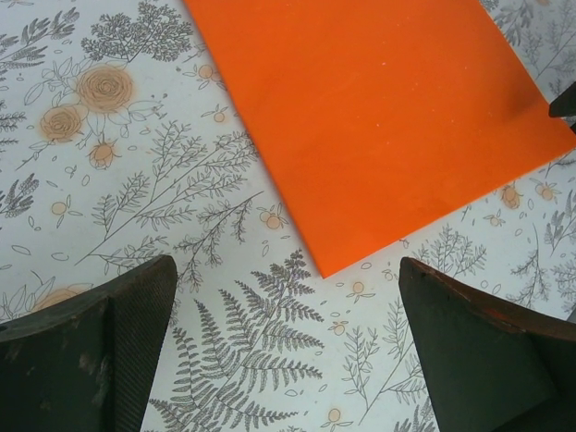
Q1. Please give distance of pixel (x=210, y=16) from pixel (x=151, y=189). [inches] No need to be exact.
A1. 6

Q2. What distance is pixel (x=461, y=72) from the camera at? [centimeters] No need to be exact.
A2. 34

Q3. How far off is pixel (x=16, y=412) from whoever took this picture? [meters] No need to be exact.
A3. 0.06

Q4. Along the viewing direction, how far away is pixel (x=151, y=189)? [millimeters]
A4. 261

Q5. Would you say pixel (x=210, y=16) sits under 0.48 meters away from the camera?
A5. yes

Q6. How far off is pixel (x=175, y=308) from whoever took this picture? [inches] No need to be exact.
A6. 10

